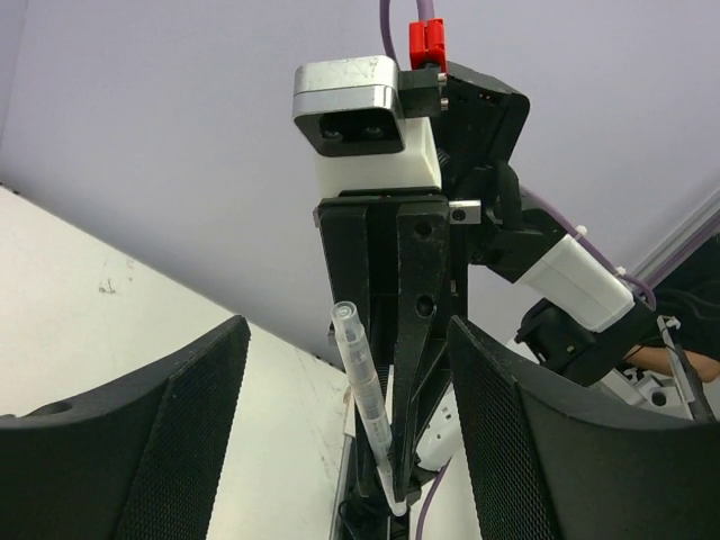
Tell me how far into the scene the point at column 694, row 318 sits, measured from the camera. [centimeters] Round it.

60

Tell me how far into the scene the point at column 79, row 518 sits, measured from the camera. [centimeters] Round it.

7

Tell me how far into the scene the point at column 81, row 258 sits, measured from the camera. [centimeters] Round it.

70

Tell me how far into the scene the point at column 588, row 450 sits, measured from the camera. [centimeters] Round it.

7

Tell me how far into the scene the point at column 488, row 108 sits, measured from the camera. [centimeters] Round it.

24

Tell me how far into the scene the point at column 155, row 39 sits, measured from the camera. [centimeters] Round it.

65

